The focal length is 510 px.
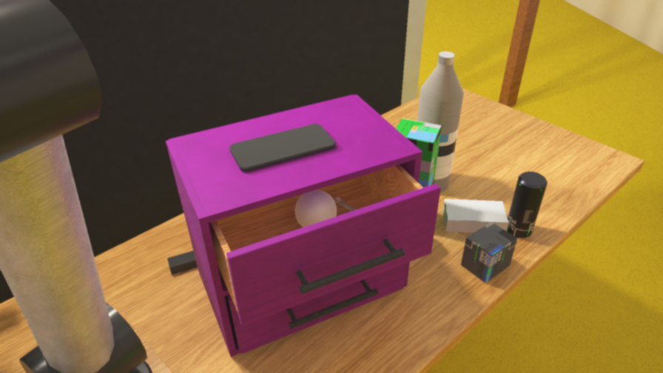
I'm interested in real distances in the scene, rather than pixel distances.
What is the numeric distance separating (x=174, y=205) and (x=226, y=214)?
0.721m

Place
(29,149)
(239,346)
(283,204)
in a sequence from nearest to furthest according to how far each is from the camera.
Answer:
(29,149), (239,346), (283,204)

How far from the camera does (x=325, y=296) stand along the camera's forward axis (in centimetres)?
81.5

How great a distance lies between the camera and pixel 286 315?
0.798 meters

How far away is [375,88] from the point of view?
65.40 inches

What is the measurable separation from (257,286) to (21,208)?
30.4 cm

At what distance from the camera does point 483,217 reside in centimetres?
102.1

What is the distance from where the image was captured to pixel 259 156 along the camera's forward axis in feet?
2.389

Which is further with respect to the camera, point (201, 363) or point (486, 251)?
point (486, 251)

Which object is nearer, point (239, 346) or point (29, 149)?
point (29, 149)

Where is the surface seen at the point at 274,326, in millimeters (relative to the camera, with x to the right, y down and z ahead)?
(-91, 221, 799)

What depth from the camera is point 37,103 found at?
34.7 centimetres

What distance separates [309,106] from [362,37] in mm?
731

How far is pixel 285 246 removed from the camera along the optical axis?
0.626m

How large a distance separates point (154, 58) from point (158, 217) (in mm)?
417

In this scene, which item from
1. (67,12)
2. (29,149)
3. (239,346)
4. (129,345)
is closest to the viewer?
(29,149)

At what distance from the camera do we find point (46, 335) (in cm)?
54.8

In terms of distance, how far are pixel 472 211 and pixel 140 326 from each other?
0.668 metres

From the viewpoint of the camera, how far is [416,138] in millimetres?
923

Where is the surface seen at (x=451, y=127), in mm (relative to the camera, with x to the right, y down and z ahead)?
(248, -121, 1043)

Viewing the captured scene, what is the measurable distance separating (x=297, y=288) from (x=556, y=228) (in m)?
0.628

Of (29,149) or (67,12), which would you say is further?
(67,12)

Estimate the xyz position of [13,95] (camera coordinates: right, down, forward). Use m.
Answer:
(-0.210, -0.060, 0.334)
